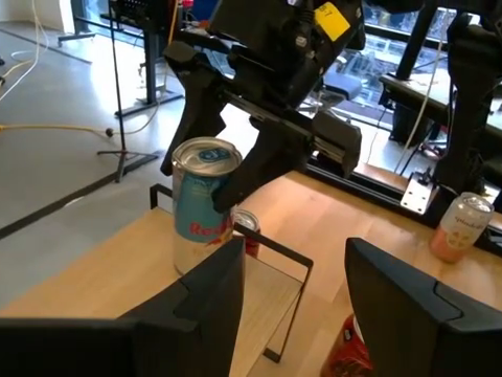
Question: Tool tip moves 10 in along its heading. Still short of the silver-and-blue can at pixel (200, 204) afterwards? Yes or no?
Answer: No

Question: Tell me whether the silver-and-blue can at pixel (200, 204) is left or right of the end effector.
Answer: Left

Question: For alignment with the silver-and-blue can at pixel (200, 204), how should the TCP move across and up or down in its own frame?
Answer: Left by 2.3 in / down by 1.6 in

